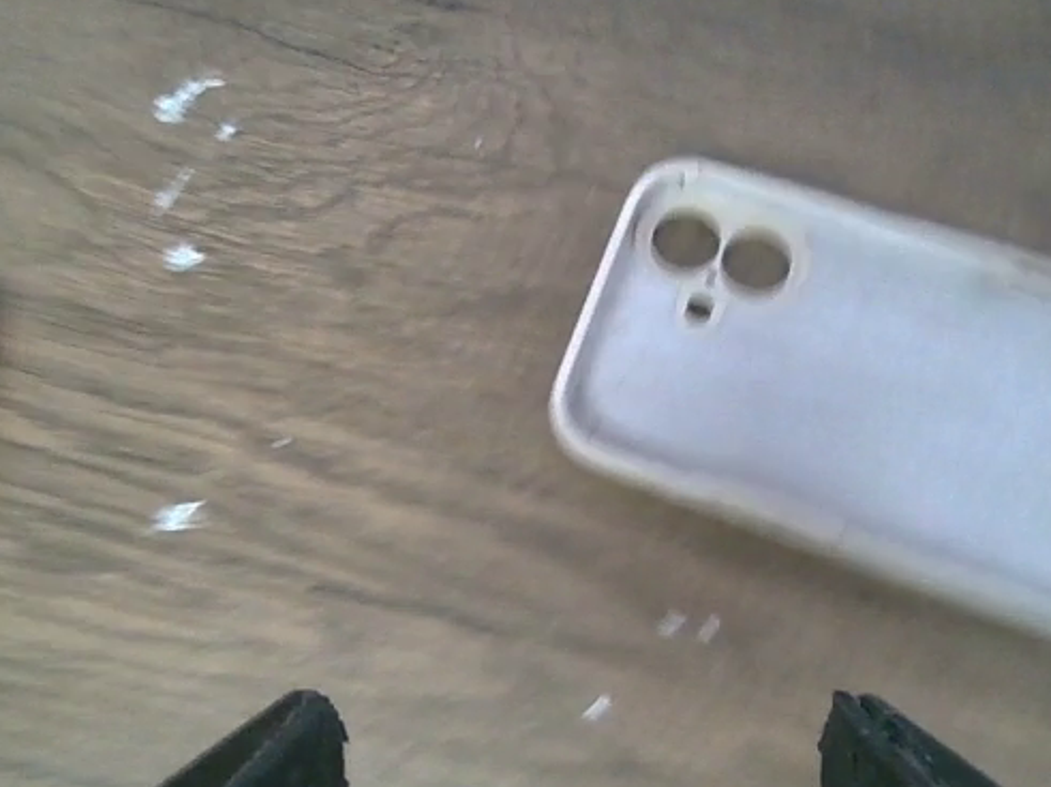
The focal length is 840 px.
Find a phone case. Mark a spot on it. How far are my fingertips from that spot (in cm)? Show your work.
Where the fingertips would meet: at (583, 743), depth ≈ 9.5 cm
Phone case: at (1009, 430), depth ≈ 18.5 cm
Forward = object depth − fingertip depth = 18.5 − 9.5 = 9.0 cm
Right of the fingertips ≈ 9.7 cm
Down from the fingertips ≈ -3.7 cm
Total distance = √(forward² + right² + down²) = √(9.0² + 9.7² + (-3.7)²) = 13.7 cm
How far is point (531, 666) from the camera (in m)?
0.18
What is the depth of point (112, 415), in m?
0.20
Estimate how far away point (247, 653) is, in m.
0.19
